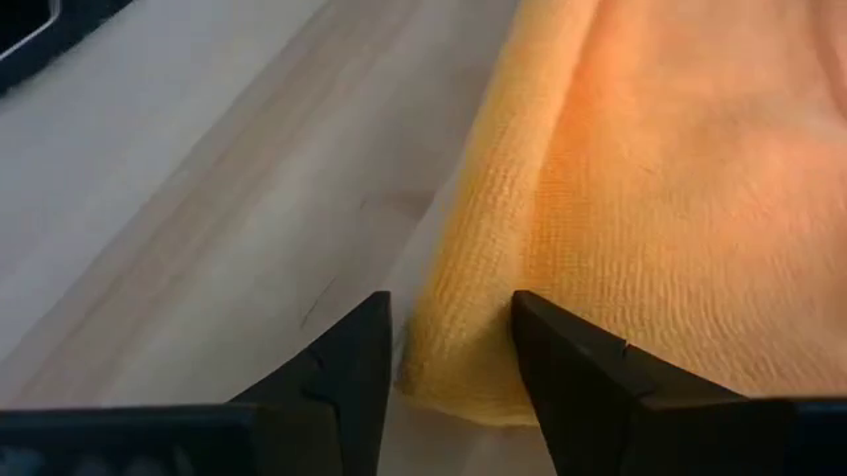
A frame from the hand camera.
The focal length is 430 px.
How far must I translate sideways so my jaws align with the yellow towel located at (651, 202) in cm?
5.7 centimeters to the right to line up with the yellow towel.

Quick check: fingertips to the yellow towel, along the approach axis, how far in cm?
2.6 centimeters along the approach axis.

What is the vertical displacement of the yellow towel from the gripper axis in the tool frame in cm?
That's 2.0 centimeters up, gripper frame.

